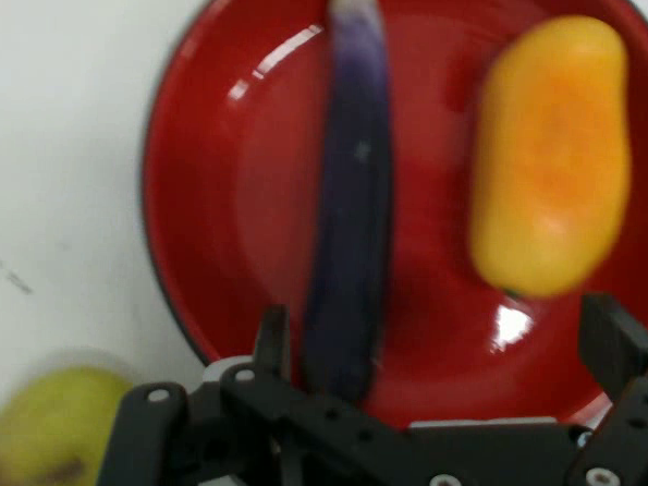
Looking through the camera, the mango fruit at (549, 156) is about 0.244 metres away.
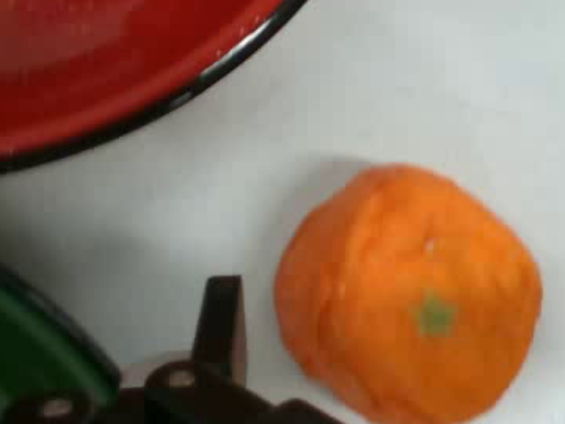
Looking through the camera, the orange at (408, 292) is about 0.216 metres away.
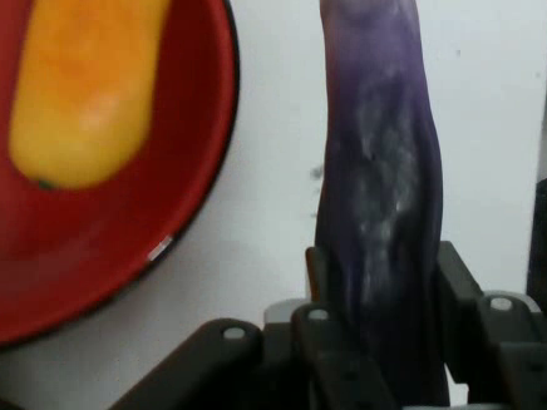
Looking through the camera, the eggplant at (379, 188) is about 0.180 metres away.
